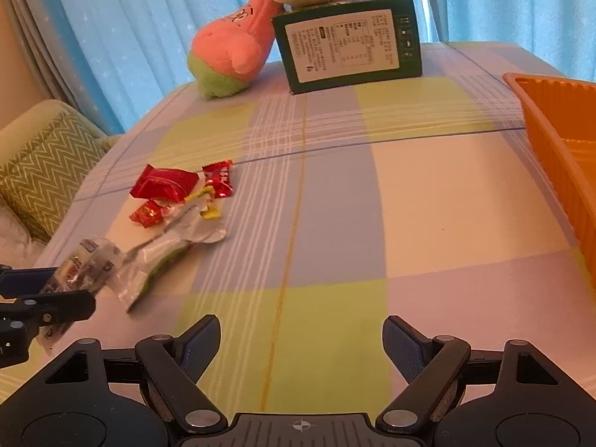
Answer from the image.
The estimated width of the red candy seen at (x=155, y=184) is 3 cm.
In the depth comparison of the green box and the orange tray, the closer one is the orange tray.
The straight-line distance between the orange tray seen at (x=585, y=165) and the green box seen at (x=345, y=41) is 35 cm.
